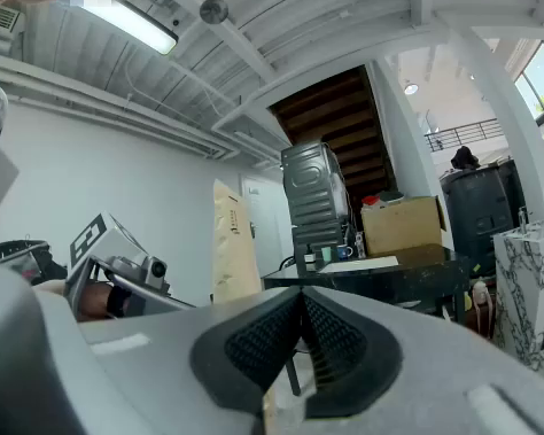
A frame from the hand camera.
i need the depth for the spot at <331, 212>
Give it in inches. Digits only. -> 58.5
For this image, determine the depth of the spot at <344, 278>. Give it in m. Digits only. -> 0.724
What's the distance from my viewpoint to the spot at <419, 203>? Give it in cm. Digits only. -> 87.0
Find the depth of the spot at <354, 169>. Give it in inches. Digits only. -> 100.0
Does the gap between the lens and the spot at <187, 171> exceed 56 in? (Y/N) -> Y.
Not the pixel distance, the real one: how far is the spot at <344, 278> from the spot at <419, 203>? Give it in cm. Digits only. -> 73.3
